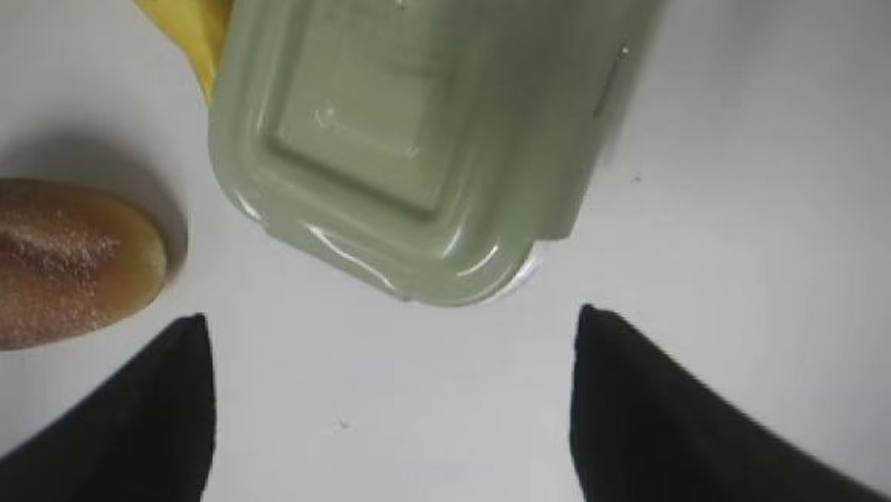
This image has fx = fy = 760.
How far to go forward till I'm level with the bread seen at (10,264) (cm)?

13 cm

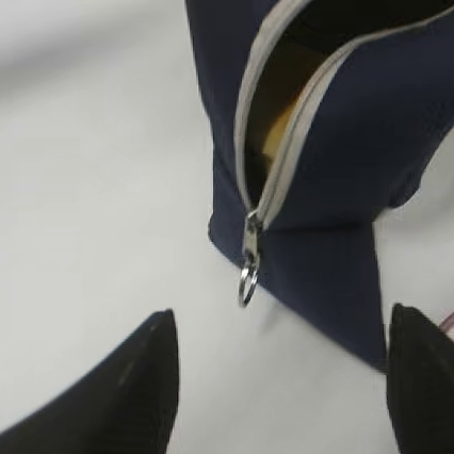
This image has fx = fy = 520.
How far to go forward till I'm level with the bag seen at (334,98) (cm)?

7 cm

